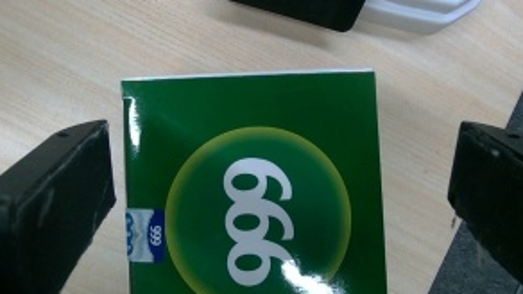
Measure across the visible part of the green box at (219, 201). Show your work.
Actual size ≈ 7.4 cm
Opposite edges: (128, 205), (380, 196)
Size in pixels = √((380 - 128)² + (205 - 196)²) = 252 px
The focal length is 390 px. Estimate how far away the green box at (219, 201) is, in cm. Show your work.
Distance = focal length · actual size / size in pixels = 390 · 7.4 / 252 = 11.5 cm
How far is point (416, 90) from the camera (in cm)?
19.6
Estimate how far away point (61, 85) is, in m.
0.187
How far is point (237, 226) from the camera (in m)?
0.113
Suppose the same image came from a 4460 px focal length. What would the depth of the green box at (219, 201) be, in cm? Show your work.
Distance = focal length · actual size / size in pixels = 4460 · 7.4 / 252 = 131.0 cm
